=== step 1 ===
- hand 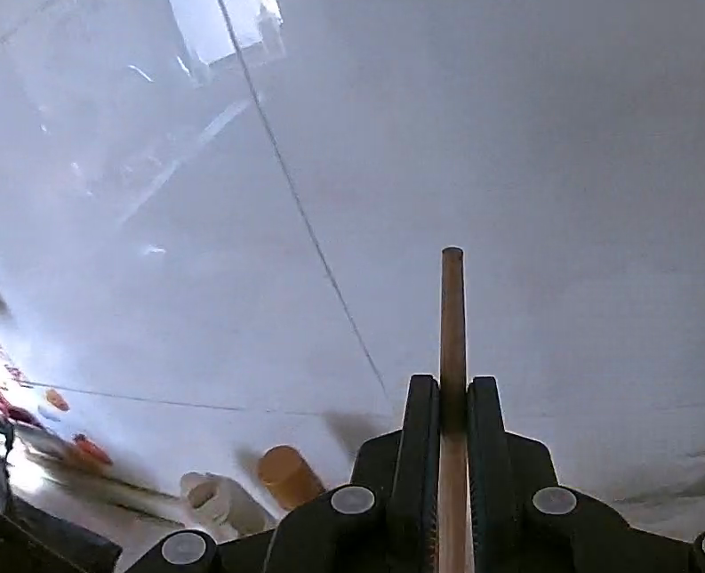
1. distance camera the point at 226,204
263 millimeters
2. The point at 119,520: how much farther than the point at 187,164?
379 millimeters
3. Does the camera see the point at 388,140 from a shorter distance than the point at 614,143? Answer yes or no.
No
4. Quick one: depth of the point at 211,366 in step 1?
364 millimeters
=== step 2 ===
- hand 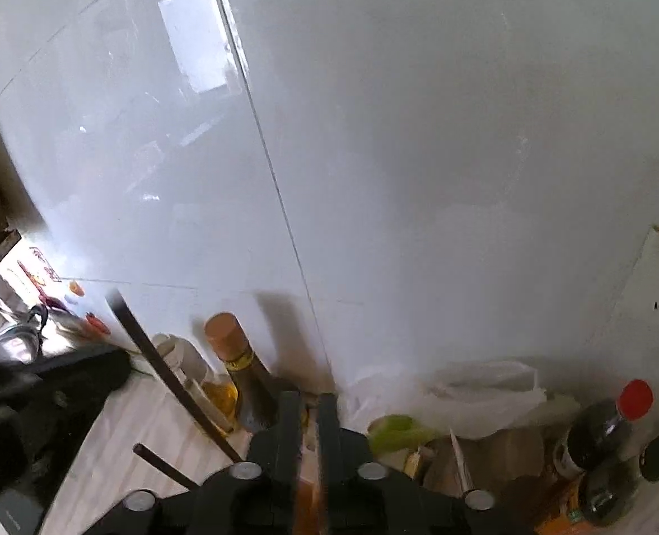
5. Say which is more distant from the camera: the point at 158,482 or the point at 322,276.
The point at 158,482
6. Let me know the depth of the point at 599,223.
168 millimeters
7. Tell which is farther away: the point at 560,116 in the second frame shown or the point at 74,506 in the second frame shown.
The point at 74,506 in the second frame shown
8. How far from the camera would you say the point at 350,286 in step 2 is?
274 millimeters
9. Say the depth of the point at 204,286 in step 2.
332 millimeters
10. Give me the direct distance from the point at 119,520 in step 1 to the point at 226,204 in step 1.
566 millimeters
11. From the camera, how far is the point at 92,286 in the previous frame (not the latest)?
353 millimeters
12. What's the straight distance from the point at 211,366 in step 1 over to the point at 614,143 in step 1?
286 millimeters
